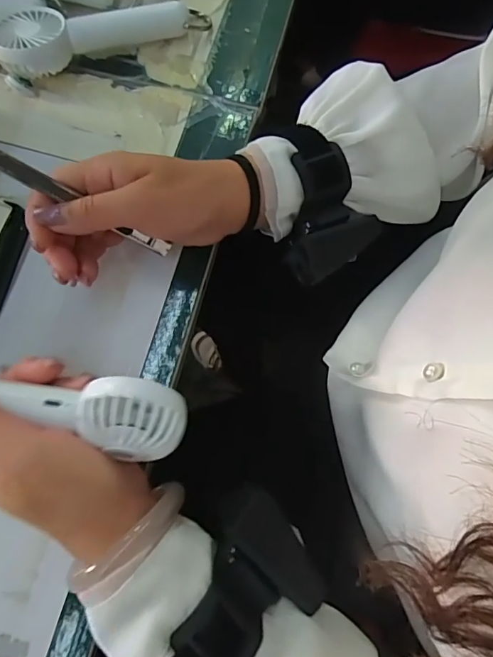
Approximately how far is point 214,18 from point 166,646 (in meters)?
0.419

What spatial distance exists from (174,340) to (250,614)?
0.159 meters

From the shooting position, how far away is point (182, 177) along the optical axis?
0.830 ft

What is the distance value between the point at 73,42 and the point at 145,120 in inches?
3.17

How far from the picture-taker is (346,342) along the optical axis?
12.99 inches

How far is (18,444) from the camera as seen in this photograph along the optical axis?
226 mm

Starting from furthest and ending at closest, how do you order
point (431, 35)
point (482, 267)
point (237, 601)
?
point (431, 35), point (237, 601), point (482, 267)

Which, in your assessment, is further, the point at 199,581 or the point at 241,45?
the point at 241,45

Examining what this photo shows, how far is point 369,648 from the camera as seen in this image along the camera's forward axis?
28.0cm

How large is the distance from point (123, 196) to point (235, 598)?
0.215 meters

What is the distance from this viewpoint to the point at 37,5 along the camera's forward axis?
32.4 centimetres

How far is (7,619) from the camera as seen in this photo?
0.952 feet

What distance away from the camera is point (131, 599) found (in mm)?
225

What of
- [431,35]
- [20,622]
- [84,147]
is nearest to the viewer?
[20,622]

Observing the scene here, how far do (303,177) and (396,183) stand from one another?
0.218 feet

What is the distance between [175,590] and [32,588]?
120 millimetres

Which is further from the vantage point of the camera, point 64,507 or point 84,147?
point 84,147

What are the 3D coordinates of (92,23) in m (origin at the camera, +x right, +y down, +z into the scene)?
(-0.117, -0.233, 0.322)

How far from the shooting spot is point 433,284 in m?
0.243

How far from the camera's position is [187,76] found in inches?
13.56

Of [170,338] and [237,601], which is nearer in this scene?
[237,601]

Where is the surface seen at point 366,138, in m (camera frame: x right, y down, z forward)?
(0.076, -0.121, 0.282)

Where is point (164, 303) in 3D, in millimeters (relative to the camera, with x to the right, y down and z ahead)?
(-58, -19, 323)
